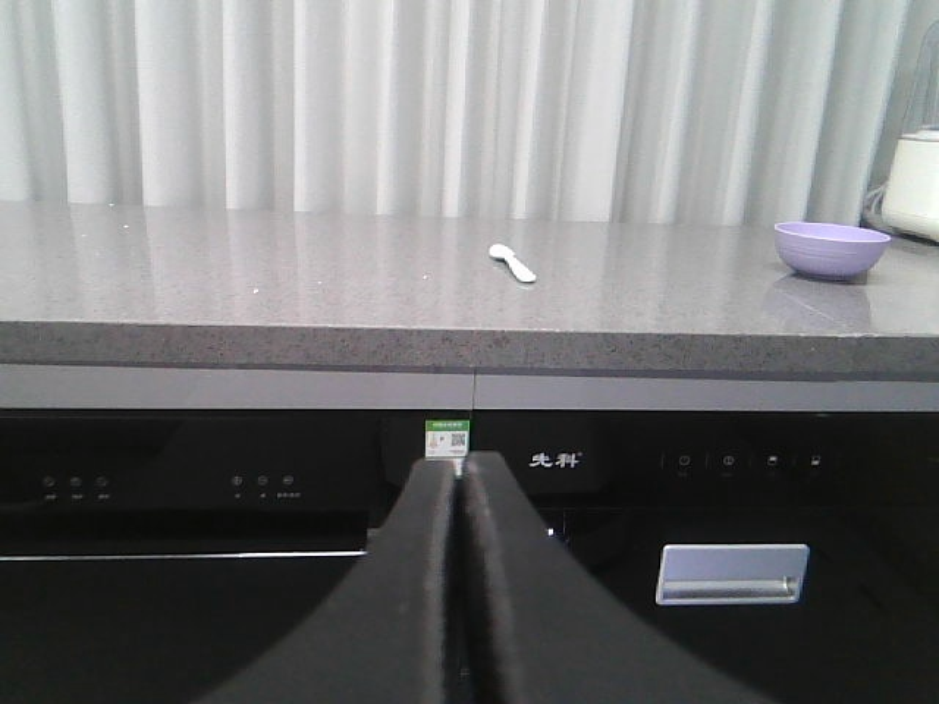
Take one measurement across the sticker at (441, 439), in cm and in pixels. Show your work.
Actual size ≈ 4.1 cm
Endpoints: (426, 439), (468, 439)
Apparent size = 468 − 426 = 42 px
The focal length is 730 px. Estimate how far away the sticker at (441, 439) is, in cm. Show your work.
Distance from the camera = focal length × actual size / apparent size = 730 × 4.1 / 42 = 71.3 cm
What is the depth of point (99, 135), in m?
1.224
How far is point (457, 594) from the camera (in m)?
0.094
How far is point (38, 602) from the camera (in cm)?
72.7
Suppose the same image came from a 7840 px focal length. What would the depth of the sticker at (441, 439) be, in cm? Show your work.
Distance from the camera = focal length × actual size / apparent size = 7840 × 4.1 / 42 = 765.3 cm
